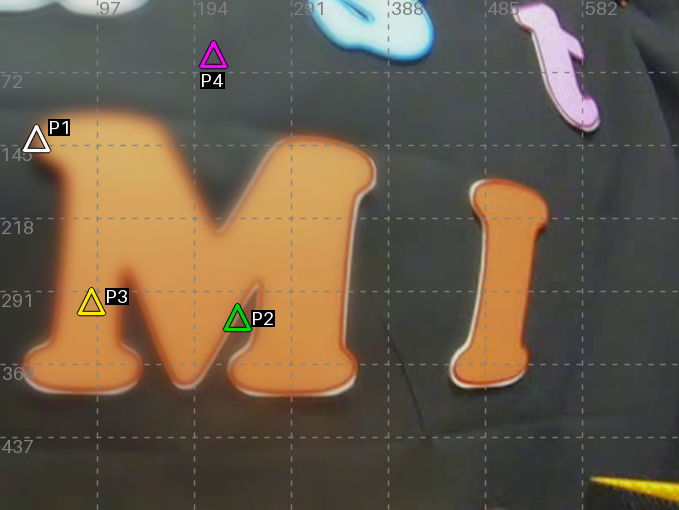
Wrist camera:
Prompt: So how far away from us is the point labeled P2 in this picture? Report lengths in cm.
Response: 52.3 centimetres

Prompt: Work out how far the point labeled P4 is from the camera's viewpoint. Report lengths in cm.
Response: 53.6 centimetres

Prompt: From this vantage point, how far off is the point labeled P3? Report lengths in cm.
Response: 47.4 centimetres

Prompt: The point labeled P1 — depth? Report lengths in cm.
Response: 44.6 centimetres

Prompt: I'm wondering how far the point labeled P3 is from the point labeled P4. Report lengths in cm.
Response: 32.6 centimetres

